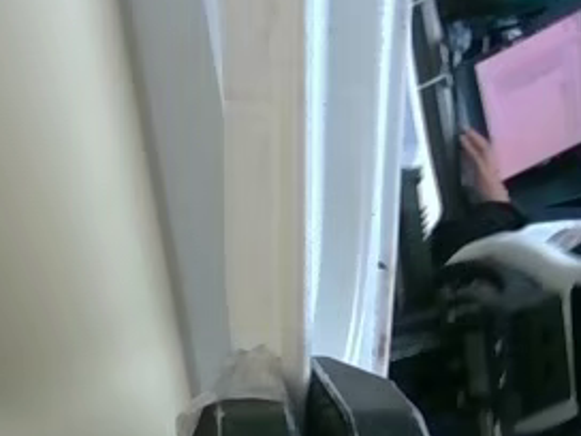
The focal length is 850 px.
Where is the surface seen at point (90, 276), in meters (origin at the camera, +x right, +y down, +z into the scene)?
(-0.037, 0.011, 0.154)

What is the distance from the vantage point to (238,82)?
3.44 inches

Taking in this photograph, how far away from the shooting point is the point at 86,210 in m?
0.154

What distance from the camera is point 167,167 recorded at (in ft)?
0.596

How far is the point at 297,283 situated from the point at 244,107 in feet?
0.061

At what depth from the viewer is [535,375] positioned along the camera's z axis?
25.3cm

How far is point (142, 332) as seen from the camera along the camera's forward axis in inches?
6.63

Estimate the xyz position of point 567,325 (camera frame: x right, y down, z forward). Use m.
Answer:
(0.078, 0.031, 0.247)

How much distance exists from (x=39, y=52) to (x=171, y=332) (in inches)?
2.58

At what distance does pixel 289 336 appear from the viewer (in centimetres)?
8.8

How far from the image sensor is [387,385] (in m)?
0.082

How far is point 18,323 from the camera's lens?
13.3cm

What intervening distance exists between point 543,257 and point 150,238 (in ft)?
0.493

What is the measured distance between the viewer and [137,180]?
6.74 inches

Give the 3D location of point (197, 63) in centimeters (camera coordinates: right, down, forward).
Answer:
(-2.1, -3.4, 19.3)
